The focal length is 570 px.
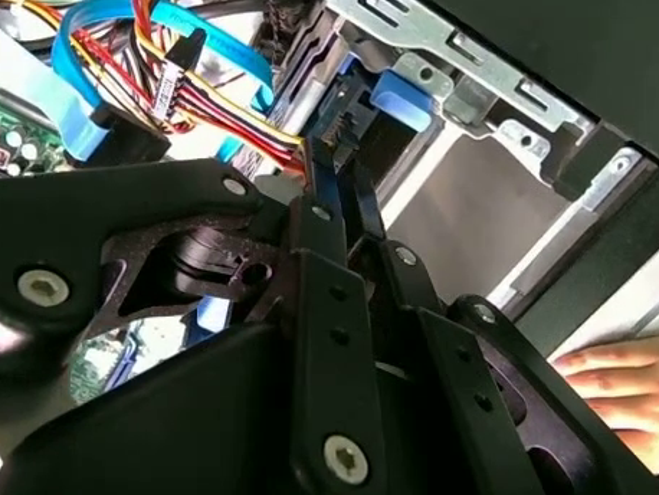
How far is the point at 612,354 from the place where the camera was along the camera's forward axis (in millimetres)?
409

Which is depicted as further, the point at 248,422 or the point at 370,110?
the point at 370,110

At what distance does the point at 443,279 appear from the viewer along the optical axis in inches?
9.85

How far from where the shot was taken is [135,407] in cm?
6.7

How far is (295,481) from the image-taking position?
2.46 inches

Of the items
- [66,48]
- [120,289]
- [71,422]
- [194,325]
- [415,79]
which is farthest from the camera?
[194,325]

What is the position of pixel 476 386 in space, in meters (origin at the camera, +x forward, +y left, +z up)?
(0.092, -0.023, -0.022)

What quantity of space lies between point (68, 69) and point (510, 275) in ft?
0.439

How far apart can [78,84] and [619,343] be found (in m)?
0.407

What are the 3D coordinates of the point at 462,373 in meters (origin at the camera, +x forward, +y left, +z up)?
(0.093, -0.021, -0.020)

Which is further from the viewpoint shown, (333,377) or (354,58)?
(354,58)

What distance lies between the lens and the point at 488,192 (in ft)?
0.806

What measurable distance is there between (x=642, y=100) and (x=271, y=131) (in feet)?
0.311

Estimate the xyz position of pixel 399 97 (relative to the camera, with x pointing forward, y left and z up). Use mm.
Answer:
(149, -18, 39)

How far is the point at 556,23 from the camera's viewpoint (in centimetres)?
13.4

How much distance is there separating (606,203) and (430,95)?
0.058 m

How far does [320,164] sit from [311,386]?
78 millimetres

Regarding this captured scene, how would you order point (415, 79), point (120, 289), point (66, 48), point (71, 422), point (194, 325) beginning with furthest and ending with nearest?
point (194, 325)
point (415, 79)
point (66, 48)
point (120, 289)
point (71, 422)

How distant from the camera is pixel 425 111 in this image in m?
0.151

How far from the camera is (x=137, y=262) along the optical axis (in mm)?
95

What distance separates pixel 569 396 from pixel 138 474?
0.272 ft

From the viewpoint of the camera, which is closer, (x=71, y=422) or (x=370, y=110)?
(x=71, y=422)

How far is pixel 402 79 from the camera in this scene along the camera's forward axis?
15.4 centimetres
